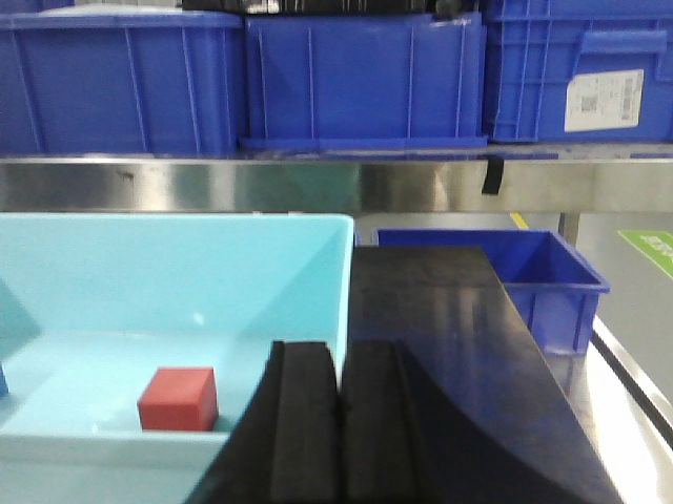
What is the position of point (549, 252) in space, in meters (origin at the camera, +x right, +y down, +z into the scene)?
(0.506, 0.043, 1.241)

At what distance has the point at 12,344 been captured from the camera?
41.9cm

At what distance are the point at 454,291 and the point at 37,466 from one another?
0.388 metres

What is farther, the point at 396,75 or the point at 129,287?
the point at 396,75

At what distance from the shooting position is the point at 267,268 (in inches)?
16.19

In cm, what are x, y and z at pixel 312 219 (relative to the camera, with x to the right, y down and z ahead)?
(-1.8, -1.1, 39.8)

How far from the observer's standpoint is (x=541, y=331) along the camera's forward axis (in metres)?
1.084

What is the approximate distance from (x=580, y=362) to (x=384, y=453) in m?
1.182

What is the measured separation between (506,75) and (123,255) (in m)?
0.565

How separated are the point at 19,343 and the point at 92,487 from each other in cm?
26.5

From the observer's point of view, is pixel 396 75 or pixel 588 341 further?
pixel 588 341

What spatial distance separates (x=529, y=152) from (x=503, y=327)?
0.285 metres

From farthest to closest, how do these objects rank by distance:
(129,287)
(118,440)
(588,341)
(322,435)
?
(588,341)
(129,287)
(118,440)
(322,435)

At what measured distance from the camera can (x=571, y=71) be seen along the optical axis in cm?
71.7

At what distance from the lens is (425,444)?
0.079 meters

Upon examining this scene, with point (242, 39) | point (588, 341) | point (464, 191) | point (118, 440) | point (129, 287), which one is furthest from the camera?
point (588, 341)

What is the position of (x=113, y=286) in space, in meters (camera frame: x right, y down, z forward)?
(-0.179, 0.042, 0.420)

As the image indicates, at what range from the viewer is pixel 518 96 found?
733mm

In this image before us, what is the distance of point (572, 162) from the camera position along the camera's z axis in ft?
1.860

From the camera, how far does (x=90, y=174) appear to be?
595mm

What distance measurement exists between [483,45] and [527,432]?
557 mm

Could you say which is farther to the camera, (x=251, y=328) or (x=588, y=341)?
(x=588, y=341)

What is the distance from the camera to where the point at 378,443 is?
0.081 metres
